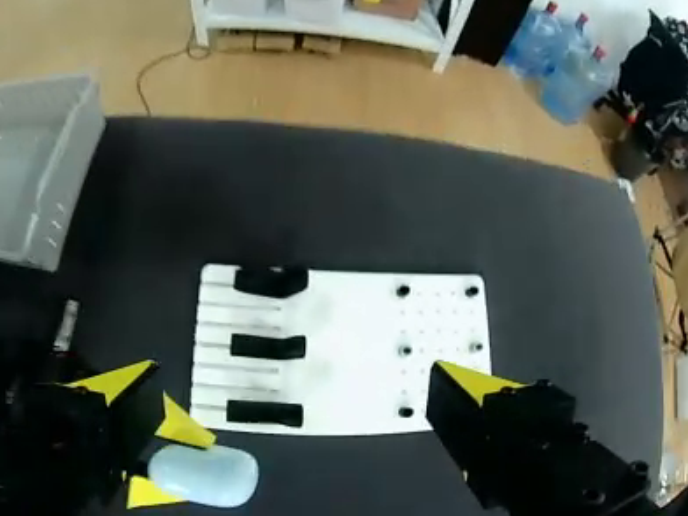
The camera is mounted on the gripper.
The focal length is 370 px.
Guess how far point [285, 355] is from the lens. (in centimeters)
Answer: ~31.5 centimeters
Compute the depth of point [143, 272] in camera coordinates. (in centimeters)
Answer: ~34.2 centimeters
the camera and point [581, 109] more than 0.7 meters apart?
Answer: Yep
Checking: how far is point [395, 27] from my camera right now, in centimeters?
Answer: ~147.0 centimeters
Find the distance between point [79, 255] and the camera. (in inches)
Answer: ~13.1 inches
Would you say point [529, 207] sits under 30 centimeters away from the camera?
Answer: Nope
